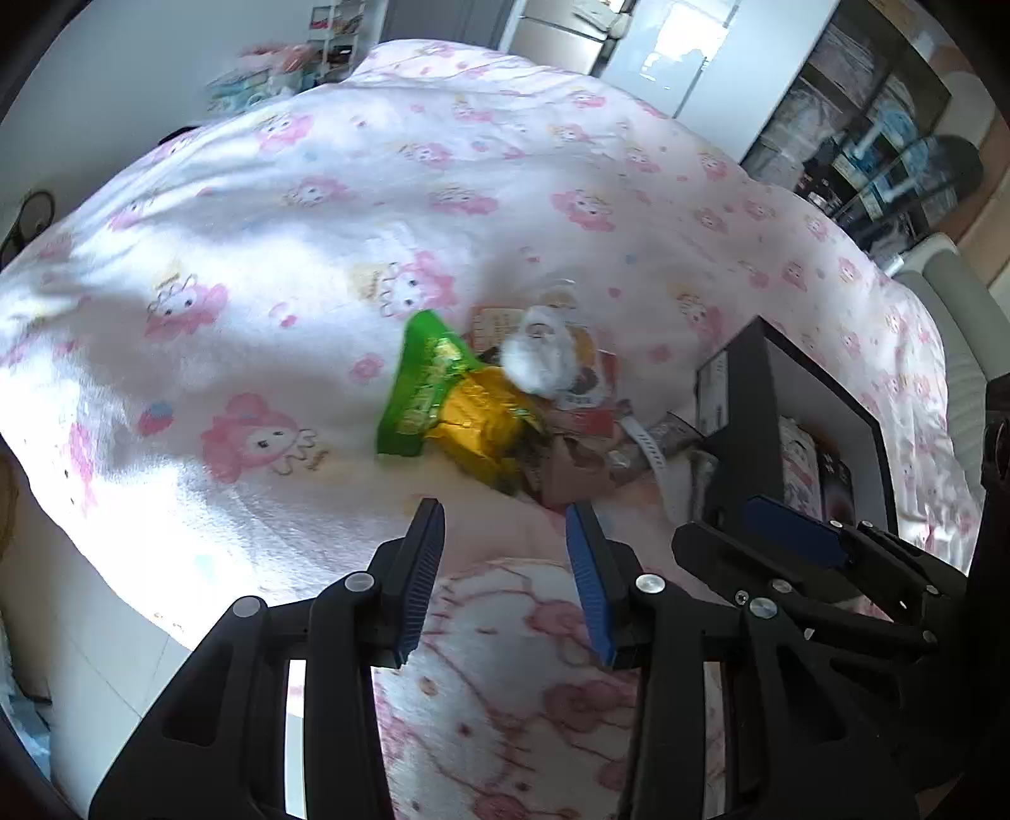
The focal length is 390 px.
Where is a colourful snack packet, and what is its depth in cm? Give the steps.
Location: (436, 357)
Edge pixels: (377, 437), (454, 332)
Size in the image = sqrt((454 - 377)^2 + (437 - 332)^2) = 130 px
True size ≈ 8.4 cm
Depth = focal length * true size / size in the image = 390 * 8.4 / 130 = 25.2 cm
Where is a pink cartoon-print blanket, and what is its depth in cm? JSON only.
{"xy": [201, 337], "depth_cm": 23.3}
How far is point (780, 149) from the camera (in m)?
1.198
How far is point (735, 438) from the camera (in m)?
0.306
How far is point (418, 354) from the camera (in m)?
0.243
